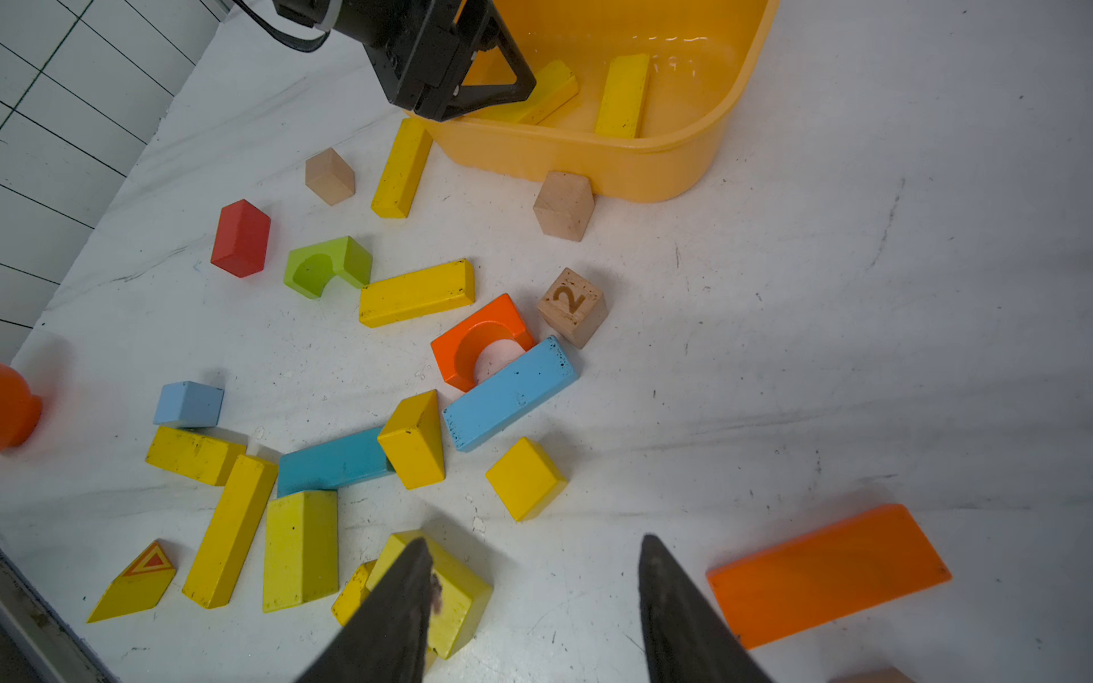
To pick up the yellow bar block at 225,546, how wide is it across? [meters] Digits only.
0.033
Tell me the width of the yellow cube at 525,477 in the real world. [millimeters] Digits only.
33
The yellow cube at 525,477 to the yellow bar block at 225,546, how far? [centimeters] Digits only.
22.7
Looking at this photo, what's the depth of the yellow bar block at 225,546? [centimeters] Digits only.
26.5
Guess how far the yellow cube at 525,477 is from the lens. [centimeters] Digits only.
20.4
